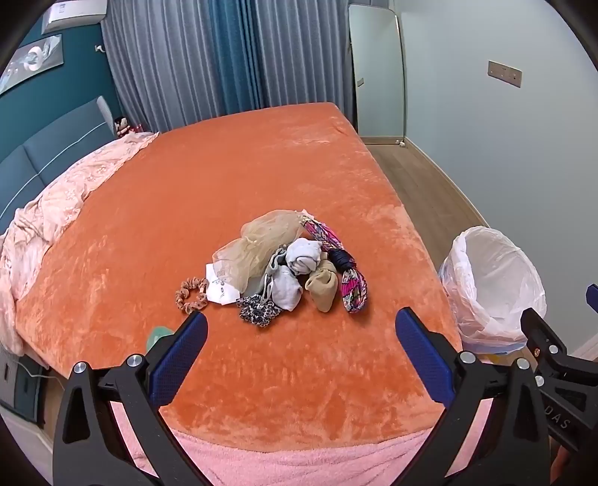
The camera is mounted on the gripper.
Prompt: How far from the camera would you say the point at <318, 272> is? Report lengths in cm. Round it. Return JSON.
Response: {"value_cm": 35}

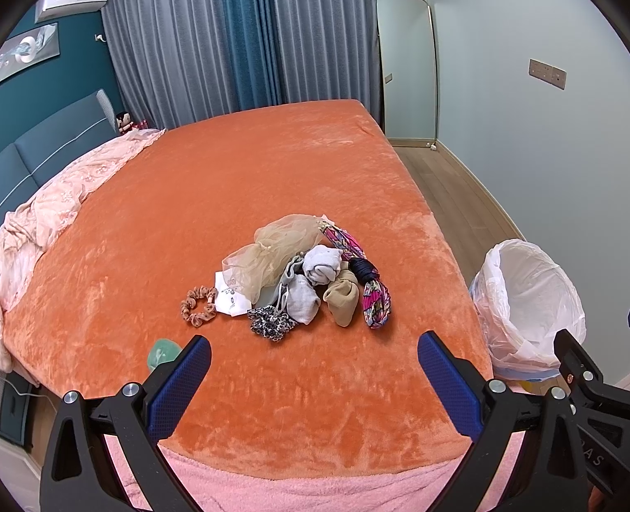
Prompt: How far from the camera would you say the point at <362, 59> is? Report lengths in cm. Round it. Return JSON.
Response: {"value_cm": 151}

